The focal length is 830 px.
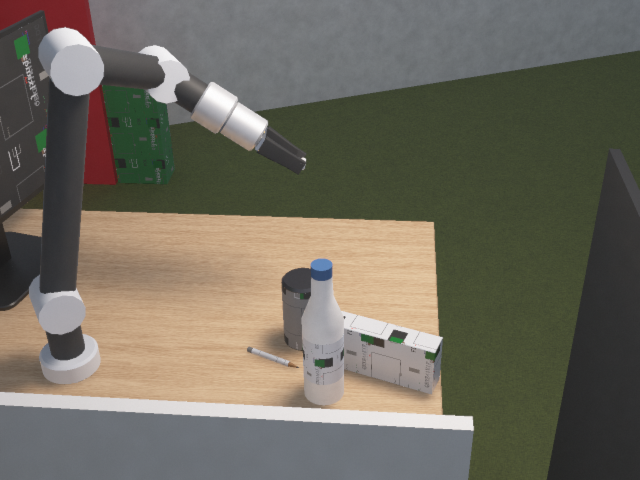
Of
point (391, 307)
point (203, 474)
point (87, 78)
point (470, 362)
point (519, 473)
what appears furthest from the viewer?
point (470, 362)

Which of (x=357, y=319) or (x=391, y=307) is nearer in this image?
(x=357, y=319)

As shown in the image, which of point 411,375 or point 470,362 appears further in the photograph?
point 470,362

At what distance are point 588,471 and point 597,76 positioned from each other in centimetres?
343.7

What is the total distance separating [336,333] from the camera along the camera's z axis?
116.0cm

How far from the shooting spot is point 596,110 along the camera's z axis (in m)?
4.224

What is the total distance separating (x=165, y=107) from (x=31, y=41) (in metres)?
2.091

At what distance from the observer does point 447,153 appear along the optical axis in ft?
12.627

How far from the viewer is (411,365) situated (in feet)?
4.023

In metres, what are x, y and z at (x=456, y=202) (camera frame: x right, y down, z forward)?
(0.570, -0.157, 3.468)

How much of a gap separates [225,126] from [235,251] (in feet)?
1.173

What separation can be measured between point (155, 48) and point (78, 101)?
23.4cm

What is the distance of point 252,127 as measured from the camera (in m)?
1.281

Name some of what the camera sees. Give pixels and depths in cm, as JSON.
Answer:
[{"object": "bottle", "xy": [323, 339], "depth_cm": 115.7}, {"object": "box", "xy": [392, 353], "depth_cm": 123.0}]

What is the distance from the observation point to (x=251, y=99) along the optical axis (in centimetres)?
424.9

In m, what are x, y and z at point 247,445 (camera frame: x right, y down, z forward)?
(-0.080, 0.225, 0.910)

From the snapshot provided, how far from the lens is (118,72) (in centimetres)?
113.5

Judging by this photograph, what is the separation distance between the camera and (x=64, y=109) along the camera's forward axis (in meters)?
1.080
